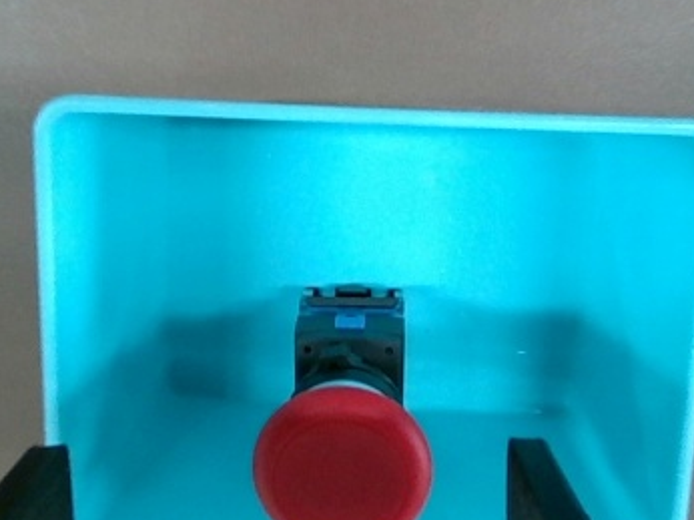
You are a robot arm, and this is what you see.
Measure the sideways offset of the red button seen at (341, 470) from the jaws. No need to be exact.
The left-right offset of the red button seen at (341, 470) with respect to the end effector is 10 millimetres right.
